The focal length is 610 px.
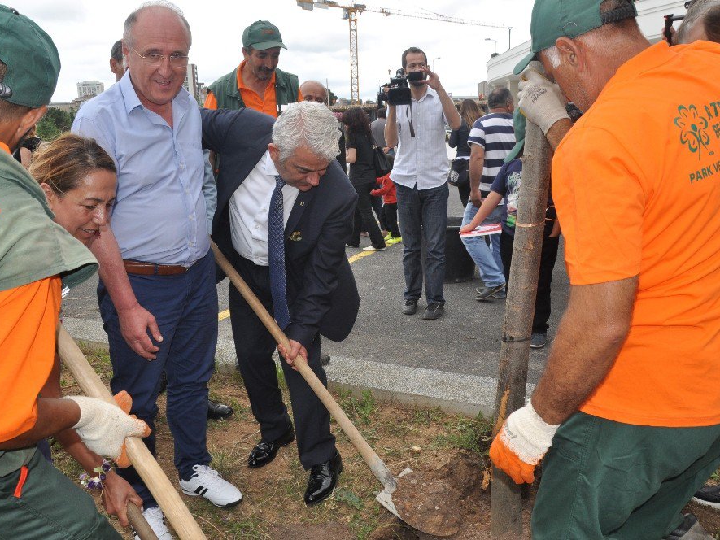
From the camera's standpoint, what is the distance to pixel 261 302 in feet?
10.5

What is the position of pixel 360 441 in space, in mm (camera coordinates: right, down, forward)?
(0, 821, 2908)

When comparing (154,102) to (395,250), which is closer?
(154,102)

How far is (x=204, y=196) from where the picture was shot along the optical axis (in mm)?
2963

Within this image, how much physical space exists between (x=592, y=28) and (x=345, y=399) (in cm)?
282

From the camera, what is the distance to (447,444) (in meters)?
3.30

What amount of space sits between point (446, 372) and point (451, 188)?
33.9ft

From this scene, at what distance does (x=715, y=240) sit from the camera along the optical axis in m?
1.53

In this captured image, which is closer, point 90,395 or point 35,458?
point 35,458

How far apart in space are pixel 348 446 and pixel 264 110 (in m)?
2.37

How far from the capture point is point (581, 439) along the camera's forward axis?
1.68 metres

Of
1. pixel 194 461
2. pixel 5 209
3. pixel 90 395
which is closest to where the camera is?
pixel 5 209

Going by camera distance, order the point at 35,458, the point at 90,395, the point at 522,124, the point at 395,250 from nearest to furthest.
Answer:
the point at 35,458, the point at 90,395, the point at 522,124, the point at 395,250

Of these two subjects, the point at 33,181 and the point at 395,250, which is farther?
the point at 395,250

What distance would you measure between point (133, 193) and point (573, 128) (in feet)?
6.12

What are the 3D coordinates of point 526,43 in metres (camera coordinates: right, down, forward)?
(5.46, -7.41, 19.85)

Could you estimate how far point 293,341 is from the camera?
2910 mm

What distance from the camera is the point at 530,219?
89.9 inches

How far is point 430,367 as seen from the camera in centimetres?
436

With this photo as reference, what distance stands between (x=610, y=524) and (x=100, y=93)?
8.31 feet

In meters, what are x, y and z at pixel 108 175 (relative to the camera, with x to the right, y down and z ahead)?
(-0.93, -0.35, 2.24)

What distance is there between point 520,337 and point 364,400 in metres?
1.61

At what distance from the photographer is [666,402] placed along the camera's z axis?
62.1 inches
